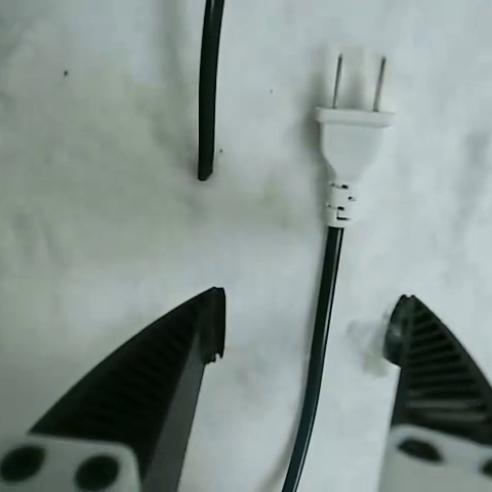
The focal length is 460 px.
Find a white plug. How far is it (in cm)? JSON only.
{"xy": [352, 132], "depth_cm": 15.2}
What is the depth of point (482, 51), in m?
0.147
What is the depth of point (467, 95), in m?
0.150
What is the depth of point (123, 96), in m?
0.154
